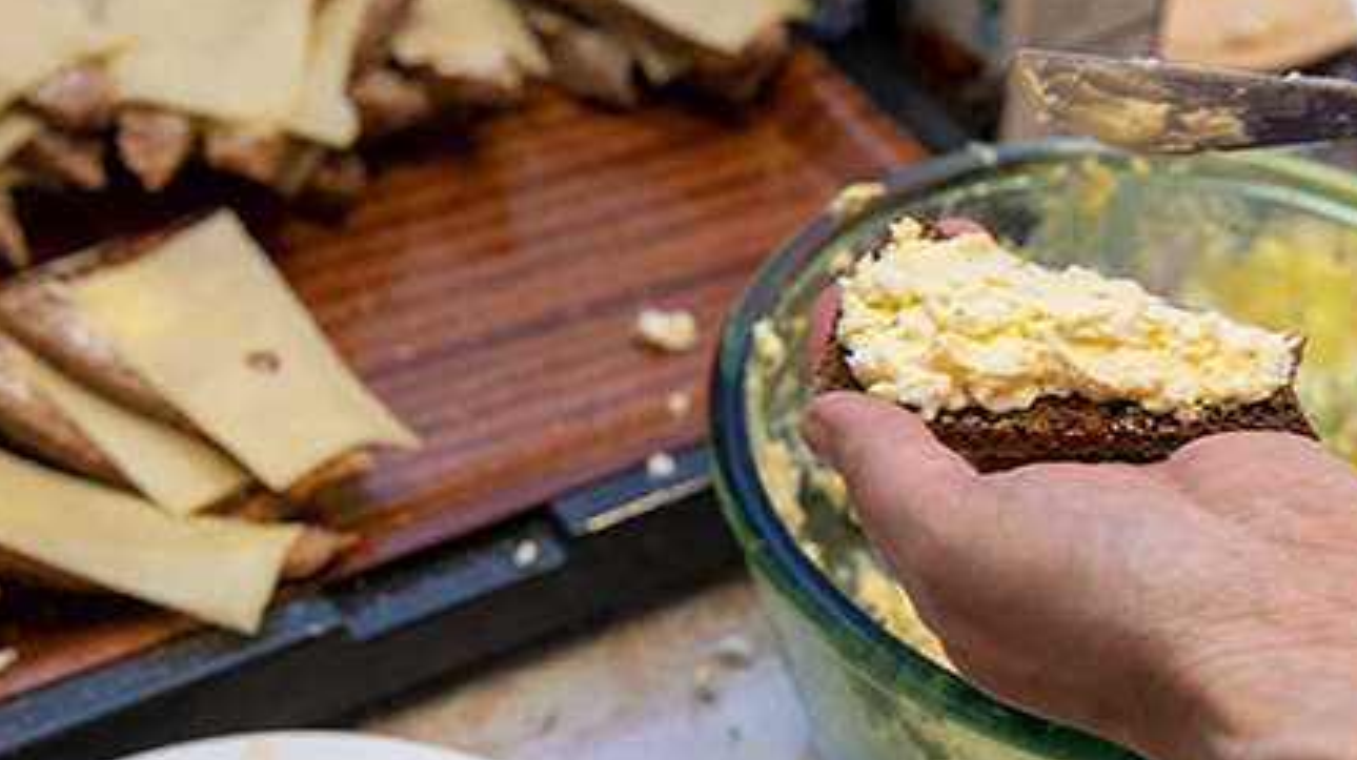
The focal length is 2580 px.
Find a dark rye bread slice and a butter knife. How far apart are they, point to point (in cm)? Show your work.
Dark rye bread slice: at (1074, 424), depth ~ 51.4 cm
Butter knife: at (1349, 105), depth ~ 55.3 cm
Difference across the image ~ 9.3 cm
Depth difference = 55.3 - 51.4 = 3.9 cm
Distance = sqrt(difference across the image**2 + depth difference**2) = sqrt(9.3**2 + 3.9**2) = 10.1 cm
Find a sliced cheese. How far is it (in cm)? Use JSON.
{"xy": [93, 528], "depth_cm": 61.0}
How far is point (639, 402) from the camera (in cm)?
68.2
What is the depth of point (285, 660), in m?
0.60
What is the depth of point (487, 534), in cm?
64.1
